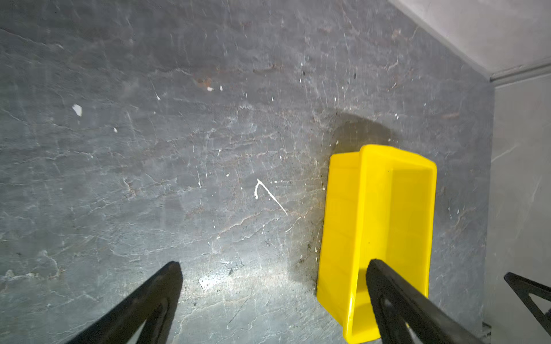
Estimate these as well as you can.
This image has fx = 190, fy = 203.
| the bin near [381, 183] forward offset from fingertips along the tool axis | 25.4cm |
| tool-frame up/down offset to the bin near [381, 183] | down 10.6cm |
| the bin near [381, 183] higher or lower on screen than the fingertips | higher |
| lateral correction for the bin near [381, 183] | right 20.5cm |
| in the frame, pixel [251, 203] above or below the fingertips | above |
